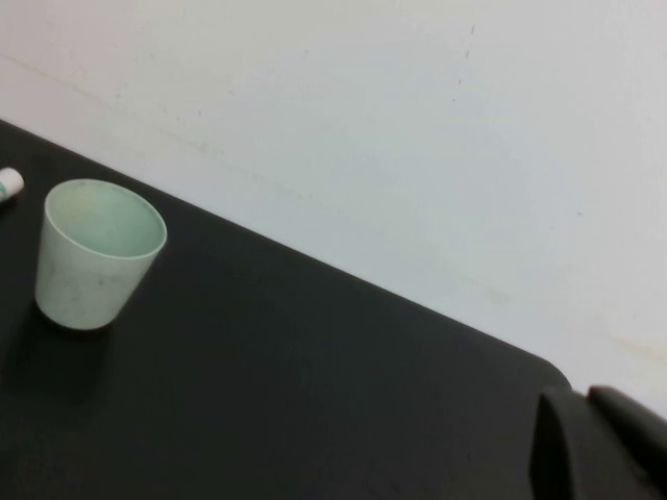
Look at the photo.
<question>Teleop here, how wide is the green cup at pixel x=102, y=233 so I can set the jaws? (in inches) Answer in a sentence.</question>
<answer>The green cup at pixel x=102, y=233 has a width of 2.8 in.</answer>
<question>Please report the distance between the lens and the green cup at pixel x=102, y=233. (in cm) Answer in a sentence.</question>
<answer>The range from the camera to the green cup at pixel x=102, y=233 is 46.2 cm.</answer>
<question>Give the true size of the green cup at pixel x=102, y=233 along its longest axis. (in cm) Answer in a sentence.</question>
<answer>At full length, the green cup at pixel x=102, y=233 measures close to 10.4 cm.</answer>
